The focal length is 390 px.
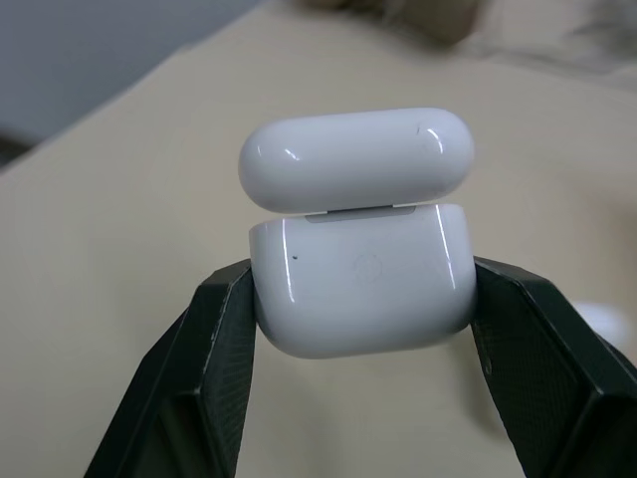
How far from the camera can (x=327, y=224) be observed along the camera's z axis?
0.088 m

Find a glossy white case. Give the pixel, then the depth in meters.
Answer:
(360,290), 0.084 meters

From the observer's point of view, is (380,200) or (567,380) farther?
(380,200)

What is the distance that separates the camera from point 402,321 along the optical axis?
83 millimetres

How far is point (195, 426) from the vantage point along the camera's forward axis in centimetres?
6.0

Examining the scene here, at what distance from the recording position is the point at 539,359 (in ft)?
0.212

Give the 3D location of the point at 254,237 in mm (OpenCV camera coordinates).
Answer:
(-14, -1, 92)

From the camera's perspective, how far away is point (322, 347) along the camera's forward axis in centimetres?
8.4

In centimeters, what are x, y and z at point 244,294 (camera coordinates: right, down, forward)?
(-1.5, 1.1, 8.5)

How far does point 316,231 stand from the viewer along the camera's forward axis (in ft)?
0.288

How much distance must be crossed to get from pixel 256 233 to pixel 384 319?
0.035 meters

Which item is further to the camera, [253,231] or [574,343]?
[253,231]

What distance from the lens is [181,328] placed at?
67mm

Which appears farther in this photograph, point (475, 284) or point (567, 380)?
point (475, 284)

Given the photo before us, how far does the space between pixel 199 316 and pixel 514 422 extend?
6.1 cm

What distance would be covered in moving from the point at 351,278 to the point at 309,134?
3.2 centimetres

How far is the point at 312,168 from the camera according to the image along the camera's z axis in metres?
0.081
